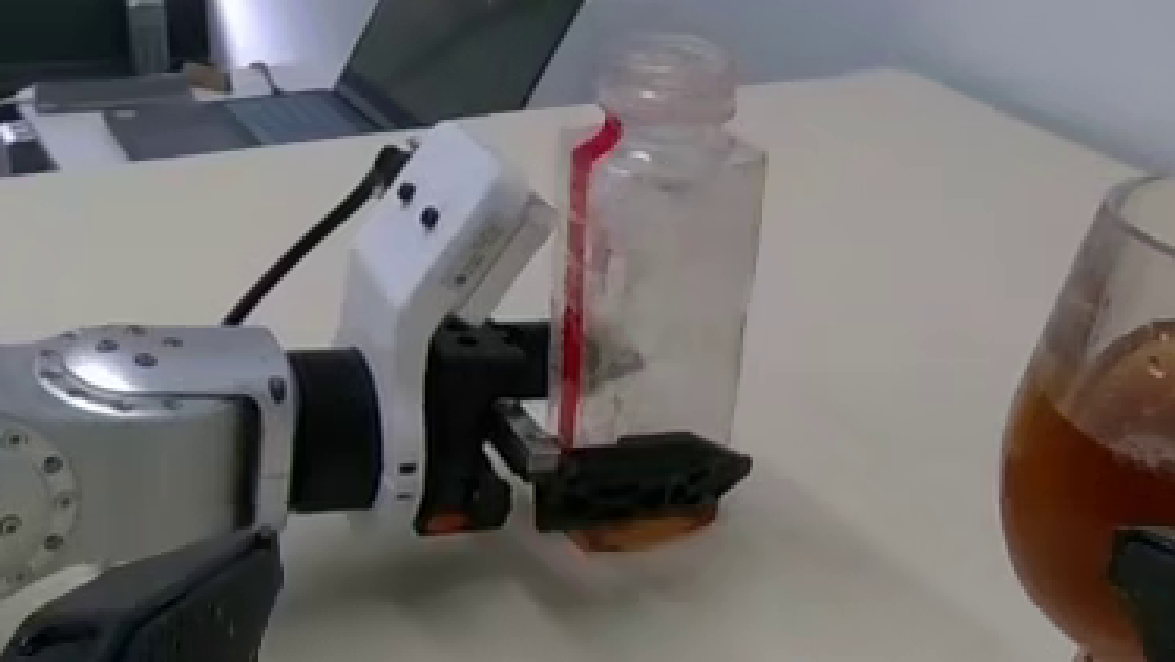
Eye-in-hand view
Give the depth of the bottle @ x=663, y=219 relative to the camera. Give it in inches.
13.9 inches or so.
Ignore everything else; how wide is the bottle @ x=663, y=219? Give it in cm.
About 6.0 centimeters, judging by the image.
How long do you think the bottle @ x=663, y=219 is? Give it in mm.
I'd say 117 millimeters.
